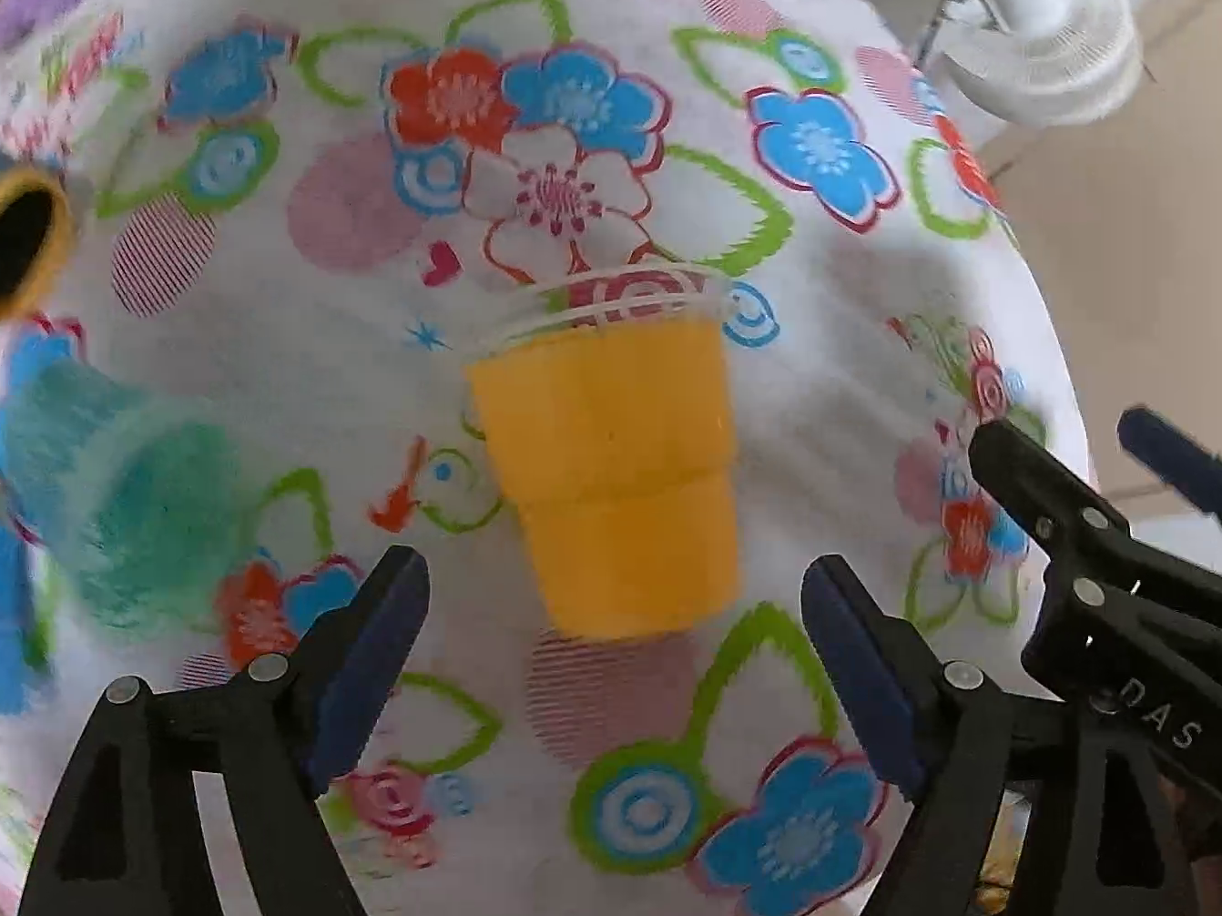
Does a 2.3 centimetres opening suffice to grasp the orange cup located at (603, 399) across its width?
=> no
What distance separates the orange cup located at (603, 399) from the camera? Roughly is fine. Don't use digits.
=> eleven centimetres
